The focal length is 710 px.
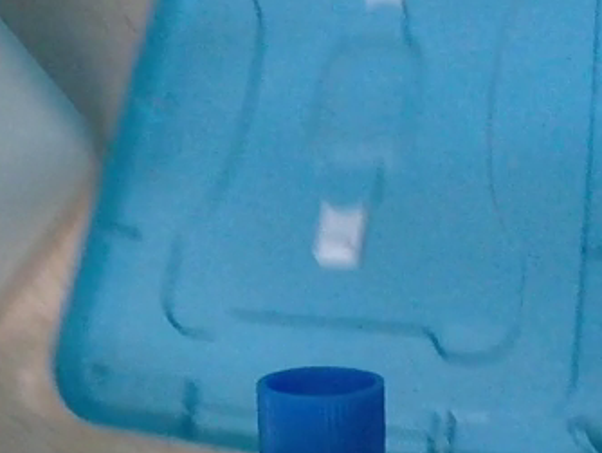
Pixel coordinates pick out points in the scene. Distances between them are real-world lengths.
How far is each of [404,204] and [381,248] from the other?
2.2cm

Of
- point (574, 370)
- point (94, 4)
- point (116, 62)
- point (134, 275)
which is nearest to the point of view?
point (574, 370)

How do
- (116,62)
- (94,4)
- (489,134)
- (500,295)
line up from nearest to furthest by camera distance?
(500,295)
(489,134)
(116,62)
(94,4)

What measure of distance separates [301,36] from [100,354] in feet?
0.603

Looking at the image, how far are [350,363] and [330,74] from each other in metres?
0.144

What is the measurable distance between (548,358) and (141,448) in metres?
0.174

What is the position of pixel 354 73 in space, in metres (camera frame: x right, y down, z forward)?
(0.026, -0.072, 0.344)

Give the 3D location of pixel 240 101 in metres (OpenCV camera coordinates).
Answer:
(-0.030, -0.061, 0.358)

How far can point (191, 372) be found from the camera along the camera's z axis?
30.2cm

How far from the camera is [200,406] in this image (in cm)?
29.4

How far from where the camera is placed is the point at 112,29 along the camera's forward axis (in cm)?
41.5

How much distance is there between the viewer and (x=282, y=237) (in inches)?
12.48

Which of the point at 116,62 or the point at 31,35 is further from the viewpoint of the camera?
the point at 31,35

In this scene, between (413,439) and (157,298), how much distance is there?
13.4cm

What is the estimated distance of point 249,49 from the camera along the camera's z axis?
37.1 cm

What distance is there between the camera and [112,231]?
0.348 metres

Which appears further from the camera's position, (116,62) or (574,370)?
(116,62)

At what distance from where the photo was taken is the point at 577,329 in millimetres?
260

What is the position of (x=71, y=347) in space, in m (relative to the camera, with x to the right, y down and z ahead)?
(-0.105, 0.056, 0.323)

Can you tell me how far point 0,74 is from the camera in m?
0.293

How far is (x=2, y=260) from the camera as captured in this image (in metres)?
0.339

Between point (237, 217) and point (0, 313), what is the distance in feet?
0.433

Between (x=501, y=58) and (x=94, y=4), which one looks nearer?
(x=501, y=58)
